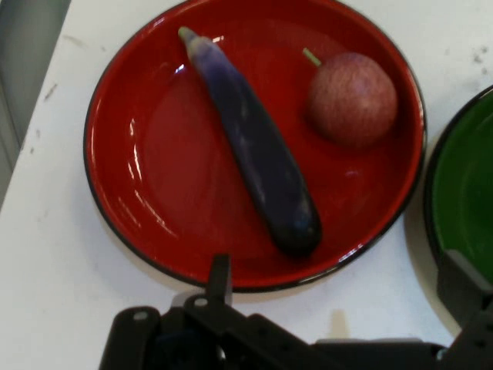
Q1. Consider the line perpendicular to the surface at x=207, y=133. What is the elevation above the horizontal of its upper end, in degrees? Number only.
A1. 89

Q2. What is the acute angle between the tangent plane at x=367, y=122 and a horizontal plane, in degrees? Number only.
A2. 58

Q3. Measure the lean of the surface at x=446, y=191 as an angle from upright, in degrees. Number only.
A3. 43

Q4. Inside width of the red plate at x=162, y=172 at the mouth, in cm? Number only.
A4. 23

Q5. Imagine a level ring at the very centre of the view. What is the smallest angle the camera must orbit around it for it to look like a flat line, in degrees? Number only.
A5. 68

